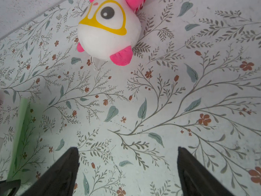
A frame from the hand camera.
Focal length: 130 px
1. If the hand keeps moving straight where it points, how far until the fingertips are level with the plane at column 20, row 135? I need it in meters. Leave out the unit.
0.170
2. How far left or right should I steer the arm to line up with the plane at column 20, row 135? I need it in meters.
left: 0.266
